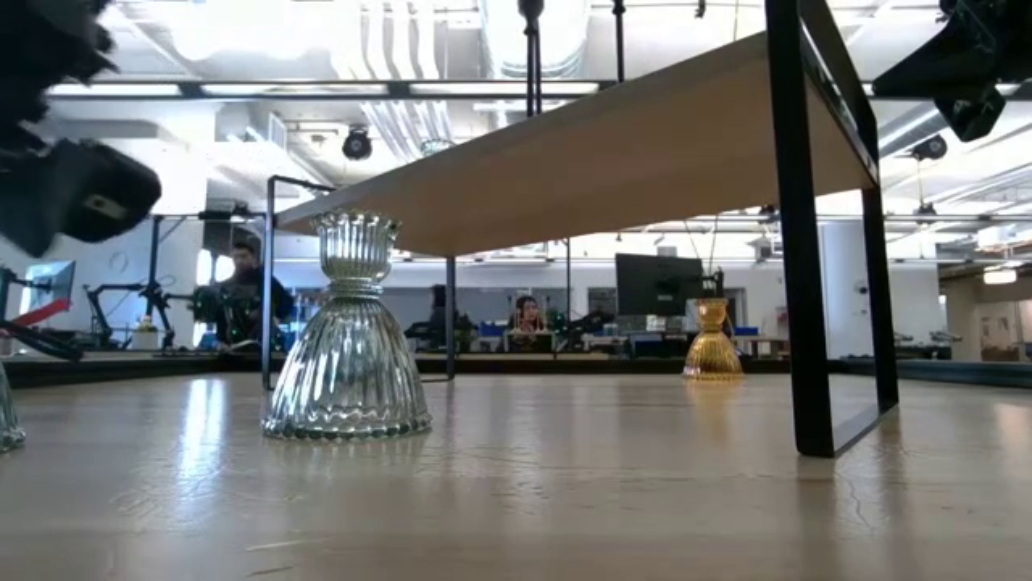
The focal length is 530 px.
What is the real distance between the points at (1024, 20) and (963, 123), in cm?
12.4
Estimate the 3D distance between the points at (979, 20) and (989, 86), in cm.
7.5
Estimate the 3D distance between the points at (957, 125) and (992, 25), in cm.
12.2
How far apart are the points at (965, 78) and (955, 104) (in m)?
0.088
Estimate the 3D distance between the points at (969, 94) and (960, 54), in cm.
3.7
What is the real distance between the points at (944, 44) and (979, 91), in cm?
4.8
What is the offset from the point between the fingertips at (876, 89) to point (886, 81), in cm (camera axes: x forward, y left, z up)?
-0.8, -0.2, 0.4
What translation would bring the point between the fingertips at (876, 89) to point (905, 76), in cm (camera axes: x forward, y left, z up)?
-1.7, -1.2, 0.4
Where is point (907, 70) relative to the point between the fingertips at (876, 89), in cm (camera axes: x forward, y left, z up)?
-1.7, -1.4, 0.9
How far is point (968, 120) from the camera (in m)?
0.487
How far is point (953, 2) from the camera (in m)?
0.457
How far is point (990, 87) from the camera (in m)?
0.440
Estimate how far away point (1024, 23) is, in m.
0.381
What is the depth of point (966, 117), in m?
0.488
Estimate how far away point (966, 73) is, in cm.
41.1
